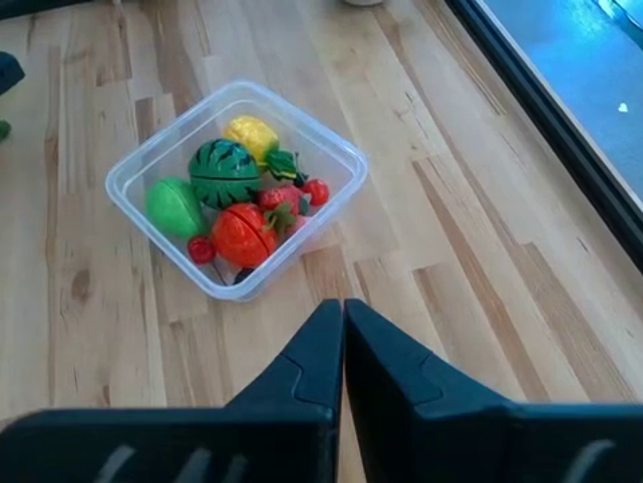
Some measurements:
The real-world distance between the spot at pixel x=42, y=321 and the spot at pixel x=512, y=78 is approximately 52.3 centimetres.
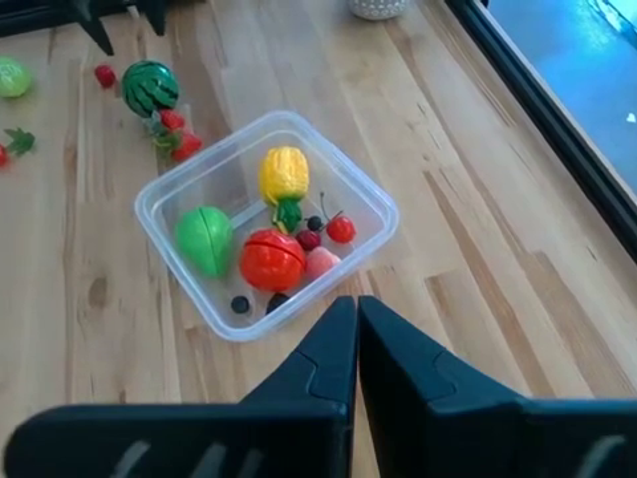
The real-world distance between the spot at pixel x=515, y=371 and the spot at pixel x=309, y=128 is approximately 29.6 centimetres.
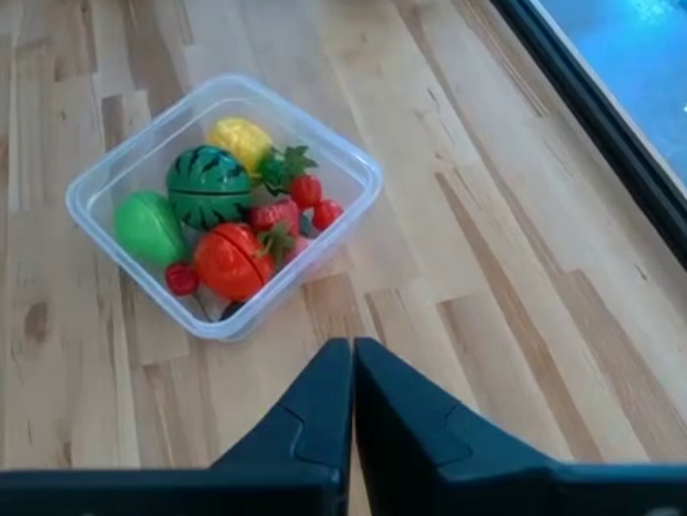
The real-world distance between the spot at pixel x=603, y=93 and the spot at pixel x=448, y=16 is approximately 16.8 centimetres.
